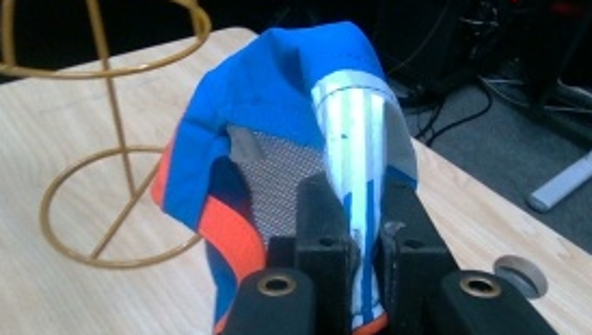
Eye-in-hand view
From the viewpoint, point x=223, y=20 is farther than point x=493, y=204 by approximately 108.4 centimeters.
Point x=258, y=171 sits 12.3 centimeters from the camera.
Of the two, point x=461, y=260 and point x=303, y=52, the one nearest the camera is point x=303, y=52.
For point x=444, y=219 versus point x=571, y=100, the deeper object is point x=571, y=100.
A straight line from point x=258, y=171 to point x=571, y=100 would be 204.1 centimeters long.
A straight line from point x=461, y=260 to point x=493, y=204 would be 9.9 centimeters long.
